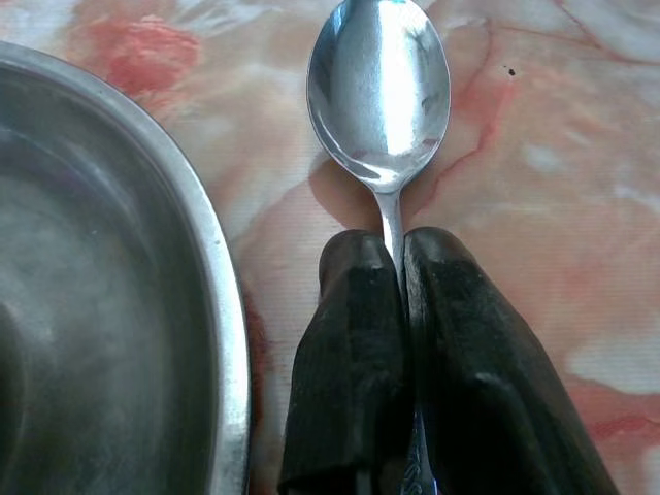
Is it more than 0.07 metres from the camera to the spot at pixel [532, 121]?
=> yes
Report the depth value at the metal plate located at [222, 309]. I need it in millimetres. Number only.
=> 74
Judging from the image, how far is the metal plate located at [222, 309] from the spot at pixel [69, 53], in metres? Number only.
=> 0.127
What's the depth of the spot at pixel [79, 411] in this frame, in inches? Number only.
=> 3.5
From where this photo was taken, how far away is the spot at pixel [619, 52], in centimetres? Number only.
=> 15.4
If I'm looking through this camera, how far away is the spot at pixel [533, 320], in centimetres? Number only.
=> 9.4
